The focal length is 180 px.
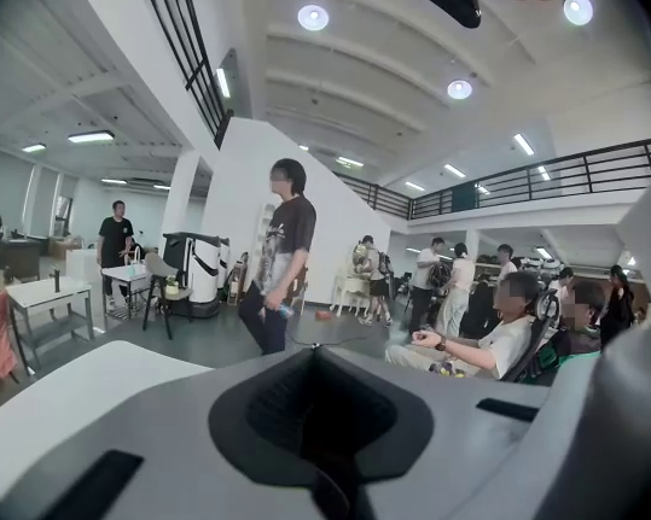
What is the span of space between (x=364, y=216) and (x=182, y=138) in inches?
150.18

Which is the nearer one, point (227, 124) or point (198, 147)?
point (198, 147)

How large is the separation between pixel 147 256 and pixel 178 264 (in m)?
0.45

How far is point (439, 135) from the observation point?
17.896ft

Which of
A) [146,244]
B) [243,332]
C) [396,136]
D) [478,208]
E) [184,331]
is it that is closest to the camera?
[184,331]

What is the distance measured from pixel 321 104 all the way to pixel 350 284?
6.33m

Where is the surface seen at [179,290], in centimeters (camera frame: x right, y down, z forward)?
(-156.1, 33.6, 161.7)

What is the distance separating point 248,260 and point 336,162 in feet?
25.53

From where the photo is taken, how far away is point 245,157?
334.6cm

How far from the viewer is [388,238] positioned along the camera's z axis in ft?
14.56

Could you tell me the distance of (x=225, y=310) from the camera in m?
2.55

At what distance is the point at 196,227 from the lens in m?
5.39

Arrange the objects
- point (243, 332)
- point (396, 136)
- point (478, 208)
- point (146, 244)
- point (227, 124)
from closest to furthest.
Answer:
point (243, 332) → point (227, 124) → point (478, 208) → point (146, 244) → point (396, 136)

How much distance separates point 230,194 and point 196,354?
3028 mm

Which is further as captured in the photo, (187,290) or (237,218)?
(237,218)

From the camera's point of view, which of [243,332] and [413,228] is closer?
[243,332]

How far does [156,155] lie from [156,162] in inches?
50.24

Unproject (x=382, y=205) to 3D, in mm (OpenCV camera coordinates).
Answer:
(2032, -1925, 6265)

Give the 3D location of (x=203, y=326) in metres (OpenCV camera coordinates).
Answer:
(-1.495, 0.837, 1.922)

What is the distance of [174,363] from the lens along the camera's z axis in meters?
0.35

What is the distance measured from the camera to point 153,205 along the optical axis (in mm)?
4965

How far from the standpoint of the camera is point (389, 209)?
20.770ft

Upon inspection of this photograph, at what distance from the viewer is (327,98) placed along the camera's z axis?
16.555 feet
